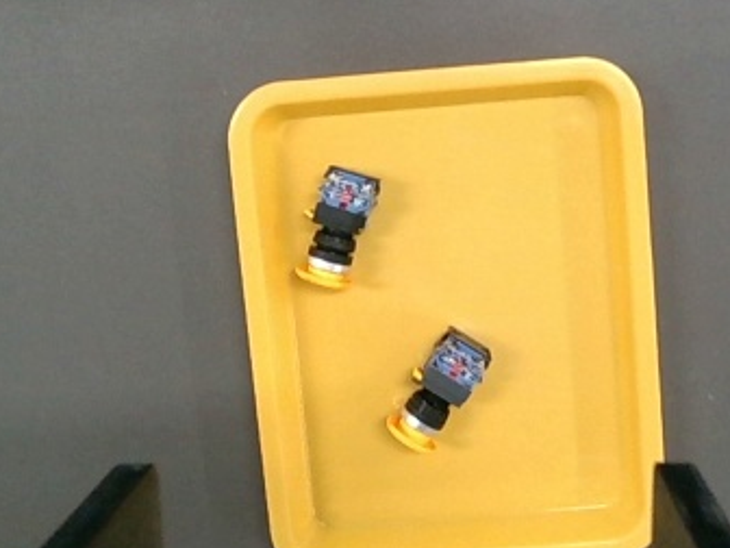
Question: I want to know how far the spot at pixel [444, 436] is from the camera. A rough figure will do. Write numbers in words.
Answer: five hundred ninety-six millimetres

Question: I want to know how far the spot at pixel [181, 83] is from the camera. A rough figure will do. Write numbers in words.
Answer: five hundred seventy-six millimetres

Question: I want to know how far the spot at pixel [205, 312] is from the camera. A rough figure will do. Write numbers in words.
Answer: six hundred two millimetres

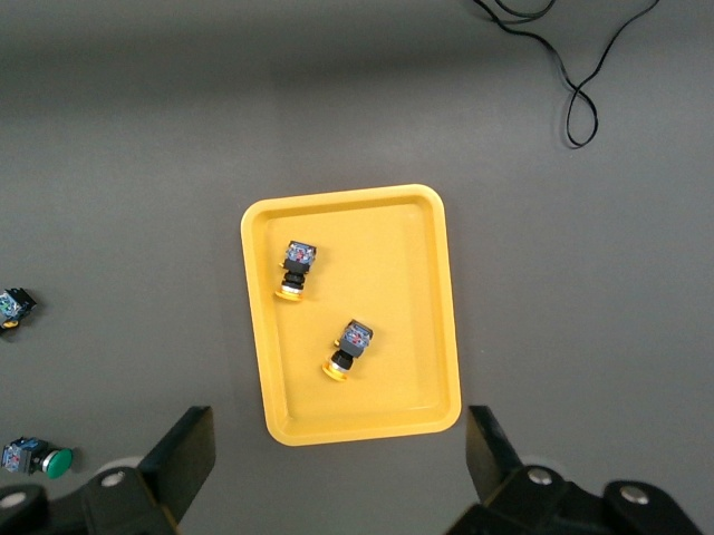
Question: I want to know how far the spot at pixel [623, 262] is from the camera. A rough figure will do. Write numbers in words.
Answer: five hundred ninety-two millimetres

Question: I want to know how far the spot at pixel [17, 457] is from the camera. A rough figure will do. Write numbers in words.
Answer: five hundred ninety-four millimetres

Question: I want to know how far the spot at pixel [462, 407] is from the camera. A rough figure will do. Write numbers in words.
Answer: six hundred thirteen millimetres

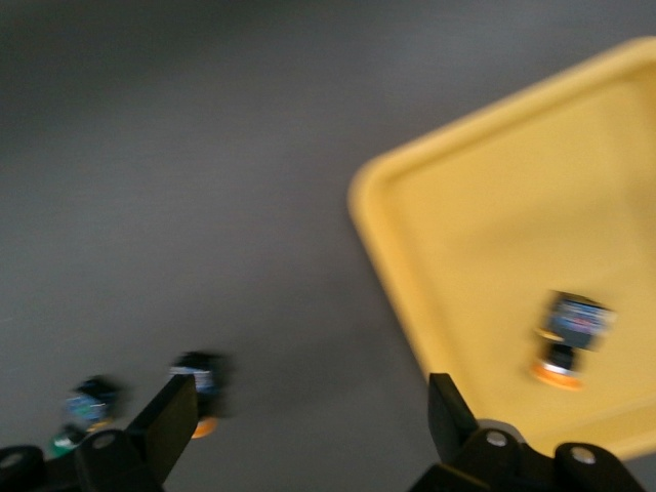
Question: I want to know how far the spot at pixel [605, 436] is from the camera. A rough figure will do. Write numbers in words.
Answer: three hundred sixty-seven millimetres

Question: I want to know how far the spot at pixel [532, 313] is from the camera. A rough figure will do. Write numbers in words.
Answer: three hundred sixty-one millimetres

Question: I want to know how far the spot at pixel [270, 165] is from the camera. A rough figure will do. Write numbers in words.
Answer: three hundred fifty-one millimetres

